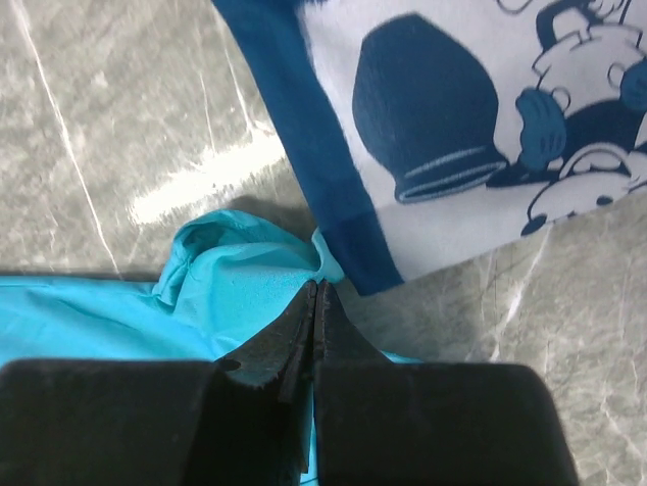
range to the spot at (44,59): 9.1 in
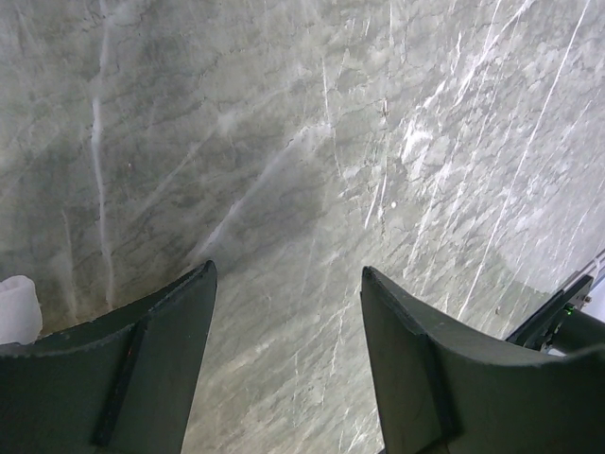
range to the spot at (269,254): 6.6 in
